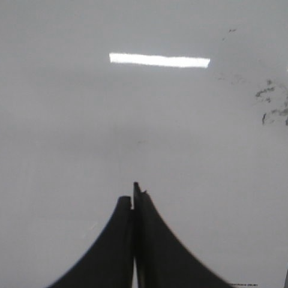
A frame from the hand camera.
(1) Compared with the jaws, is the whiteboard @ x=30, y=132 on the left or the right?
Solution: left
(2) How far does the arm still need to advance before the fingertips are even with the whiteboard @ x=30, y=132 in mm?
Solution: around 264 mm
